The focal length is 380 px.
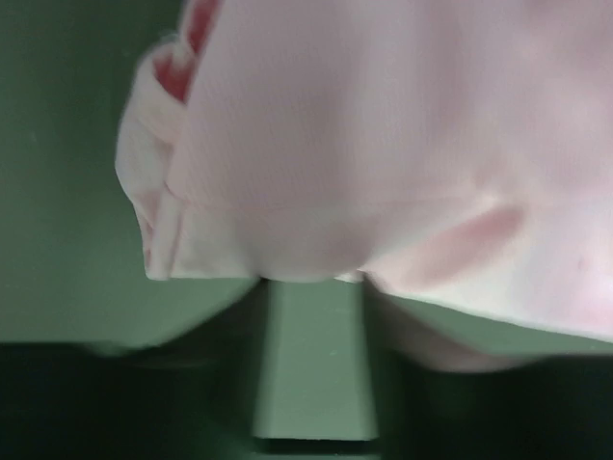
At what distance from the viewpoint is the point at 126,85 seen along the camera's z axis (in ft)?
0.345

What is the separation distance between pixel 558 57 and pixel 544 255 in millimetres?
102

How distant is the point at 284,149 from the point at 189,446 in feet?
0.278

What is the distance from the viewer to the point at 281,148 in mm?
119

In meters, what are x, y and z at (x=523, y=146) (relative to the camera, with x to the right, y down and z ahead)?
(0.081, -0.031, 0.138)

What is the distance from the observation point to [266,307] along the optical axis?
13.1 centimetres

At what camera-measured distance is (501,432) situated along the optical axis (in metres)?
0.041

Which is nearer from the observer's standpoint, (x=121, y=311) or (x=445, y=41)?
(x=445, y=41)

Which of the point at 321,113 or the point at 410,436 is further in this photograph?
the point at 321,113

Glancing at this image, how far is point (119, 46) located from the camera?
9.8cm

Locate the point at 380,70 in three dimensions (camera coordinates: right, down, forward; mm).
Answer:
(22, -47, 111)

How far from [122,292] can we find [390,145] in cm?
12.9

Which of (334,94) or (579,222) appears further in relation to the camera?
(579,222)

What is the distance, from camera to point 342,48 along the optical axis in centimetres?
10.5

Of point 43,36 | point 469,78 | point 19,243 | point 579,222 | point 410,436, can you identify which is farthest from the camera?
point 579,222

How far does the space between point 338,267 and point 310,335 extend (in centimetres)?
7.4

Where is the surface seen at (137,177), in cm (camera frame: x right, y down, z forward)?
(-5.5, -1.7, 12.2)

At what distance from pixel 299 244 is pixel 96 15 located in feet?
0.289

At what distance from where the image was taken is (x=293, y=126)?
0.116 metres

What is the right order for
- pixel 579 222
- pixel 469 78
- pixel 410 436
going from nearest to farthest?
pixel 410 436, pixel 469 78, pixel 579 222

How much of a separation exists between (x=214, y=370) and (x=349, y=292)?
4.82 inches

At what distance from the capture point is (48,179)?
123 mm

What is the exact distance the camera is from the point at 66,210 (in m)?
0.132
